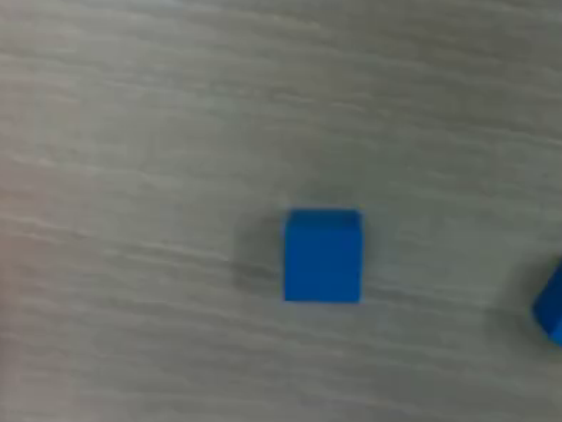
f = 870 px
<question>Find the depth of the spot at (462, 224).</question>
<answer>Around 30 cm.</answer>
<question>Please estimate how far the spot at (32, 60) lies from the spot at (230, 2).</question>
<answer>Around 7 cm.</answer>
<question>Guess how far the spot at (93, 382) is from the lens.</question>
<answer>Around 32 cm.</answer>
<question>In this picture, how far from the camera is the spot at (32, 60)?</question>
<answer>Around 30 cm.</answer>
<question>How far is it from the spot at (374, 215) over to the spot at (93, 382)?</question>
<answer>Around 12 cm.</answer>
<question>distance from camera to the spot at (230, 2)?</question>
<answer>Around 29 cm.</answer>
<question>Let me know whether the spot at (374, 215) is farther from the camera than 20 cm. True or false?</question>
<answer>True.</answer>
